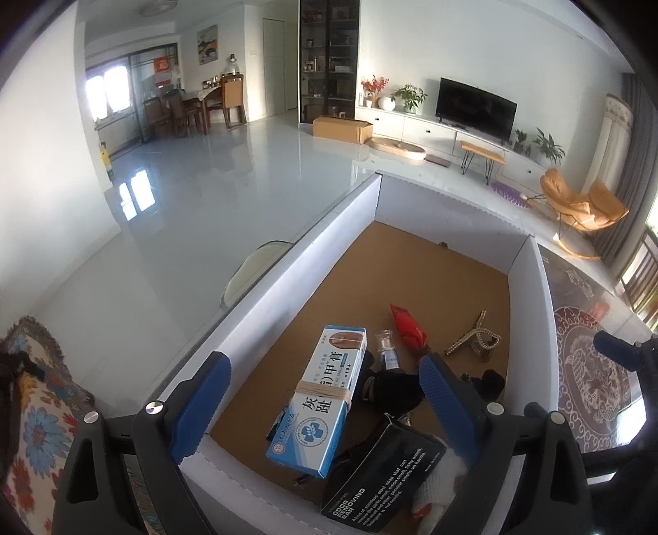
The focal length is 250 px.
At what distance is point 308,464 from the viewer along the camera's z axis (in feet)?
0.424

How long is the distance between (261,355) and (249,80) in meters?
4.260

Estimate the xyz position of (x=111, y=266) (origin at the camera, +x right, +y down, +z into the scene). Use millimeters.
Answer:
(-1305, -113, 1160)

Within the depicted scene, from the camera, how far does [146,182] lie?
2.000m

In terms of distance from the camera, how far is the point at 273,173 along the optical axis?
76.28 inches

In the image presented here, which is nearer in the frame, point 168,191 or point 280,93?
point 168,191

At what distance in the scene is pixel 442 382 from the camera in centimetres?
8.0

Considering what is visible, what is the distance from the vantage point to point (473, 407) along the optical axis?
62mm

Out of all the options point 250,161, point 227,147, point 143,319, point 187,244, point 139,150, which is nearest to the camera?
point 143,319

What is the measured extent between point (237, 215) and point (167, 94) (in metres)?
3.777

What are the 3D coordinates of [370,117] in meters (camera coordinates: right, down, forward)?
(0.564, -1.955, 2.460)

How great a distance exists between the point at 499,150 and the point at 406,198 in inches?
101.29

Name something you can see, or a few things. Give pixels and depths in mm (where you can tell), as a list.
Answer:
- glossy white floor [230,193]: 1713 mm
- orange lounge chair [583,205]
- floral cloth [37,411]
- black television [477,107]: 1830 mm
- long white cabinet [415,123]: 2227 mm
- cardboard carton [341,128]: 2394 mm

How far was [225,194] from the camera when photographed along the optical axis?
170.2 centimetres

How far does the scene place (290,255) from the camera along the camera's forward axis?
0.246 m

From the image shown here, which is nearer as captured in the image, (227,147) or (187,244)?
(187,244)

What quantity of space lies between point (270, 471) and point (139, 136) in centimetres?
524.4

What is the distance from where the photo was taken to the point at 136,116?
2.836 metres
